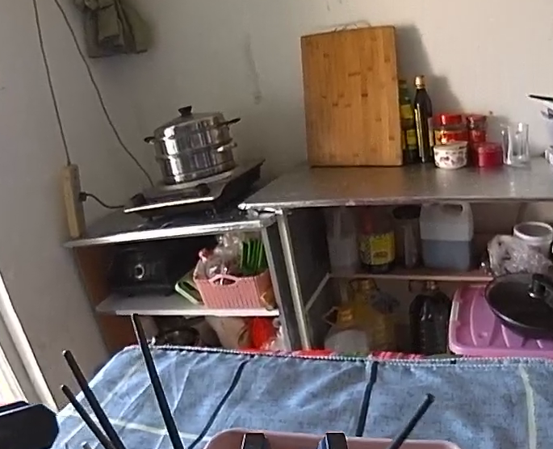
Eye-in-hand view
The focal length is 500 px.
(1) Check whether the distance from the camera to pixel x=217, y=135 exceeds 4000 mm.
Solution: no
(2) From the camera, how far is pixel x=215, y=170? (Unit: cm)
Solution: 150.2 cm
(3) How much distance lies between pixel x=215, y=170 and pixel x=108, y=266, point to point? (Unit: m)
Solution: 0.535 m
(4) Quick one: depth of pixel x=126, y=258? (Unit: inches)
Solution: 65.0 in
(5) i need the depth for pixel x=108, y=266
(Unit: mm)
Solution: 1683 mm
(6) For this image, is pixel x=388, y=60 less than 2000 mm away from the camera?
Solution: yes
